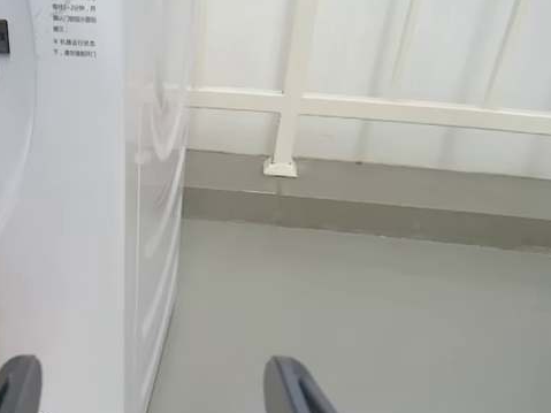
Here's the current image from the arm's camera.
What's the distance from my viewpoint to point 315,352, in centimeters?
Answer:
About 89.4 centimeters.
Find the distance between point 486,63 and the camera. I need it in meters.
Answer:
Close to 1.413 meters.
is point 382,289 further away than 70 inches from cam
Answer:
No.
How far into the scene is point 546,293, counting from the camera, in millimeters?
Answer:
Around 1174 millimeters.
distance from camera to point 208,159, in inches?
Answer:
Looks like 56.1 inches.
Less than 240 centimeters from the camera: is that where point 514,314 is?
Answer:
Yes.
